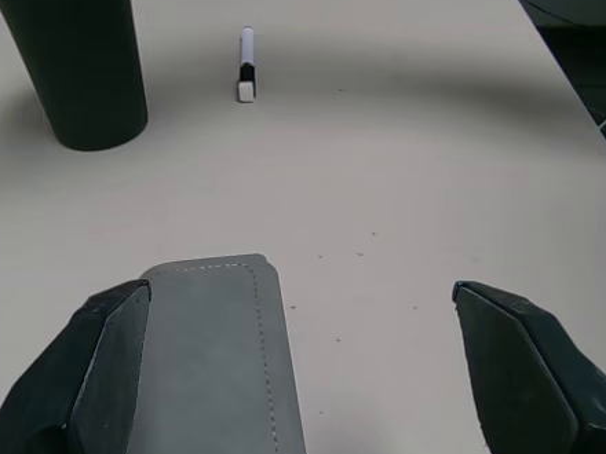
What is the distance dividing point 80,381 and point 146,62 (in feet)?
1.237

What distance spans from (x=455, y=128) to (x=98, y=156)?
0.705 ft

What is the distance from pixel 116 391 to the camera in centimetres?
9.5

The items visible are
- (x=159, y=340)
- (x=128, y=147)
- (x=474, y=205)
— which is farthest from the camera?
(x=128, y=147)

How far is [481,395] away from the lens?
109 mm

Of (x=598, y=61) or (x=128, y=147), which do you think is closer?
(x=128, y=147)

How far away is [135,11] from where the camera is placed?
19.48 inches

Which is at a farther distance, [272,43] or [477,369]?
[272,43]

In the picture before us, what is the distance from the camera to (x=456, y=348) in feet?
0.703

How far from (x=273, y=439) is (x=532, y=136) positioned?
249 mm

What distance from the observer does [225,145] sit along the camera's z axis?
0.328m

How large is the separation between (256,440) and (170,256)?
120 millimetres

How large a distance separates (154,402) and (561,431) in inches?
4.94

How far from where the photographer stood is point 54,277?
246 mm

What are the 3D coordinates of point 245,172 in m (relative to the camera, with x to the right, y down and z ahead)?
(-0.032, -0.030, 0.306)

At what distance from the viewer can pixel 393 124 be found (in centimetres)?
34.2

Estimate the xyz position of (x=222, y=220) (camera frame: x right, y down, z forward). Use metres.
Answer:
(-0.041, -0.003, 0.276)

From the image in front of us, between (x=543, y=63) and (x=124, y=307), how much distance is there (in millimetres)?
381

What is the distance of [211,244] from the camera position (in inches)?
10.33

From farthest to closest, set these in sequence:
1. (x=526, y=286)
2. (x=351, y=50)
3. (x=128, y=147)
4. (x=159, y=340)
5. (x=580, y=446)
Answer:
(x=351, y=50) → (x=128, y=147) → (x=526, y=286) → (x=159, y=340) → (x=580, y=446)

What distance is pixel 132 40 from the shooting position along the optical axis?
0.311 m

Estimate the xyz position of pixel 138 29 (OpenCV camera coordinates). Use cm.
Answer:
(-14.1, -16.8, 46.4)

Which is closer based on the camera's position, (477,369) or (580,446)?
(580,446)
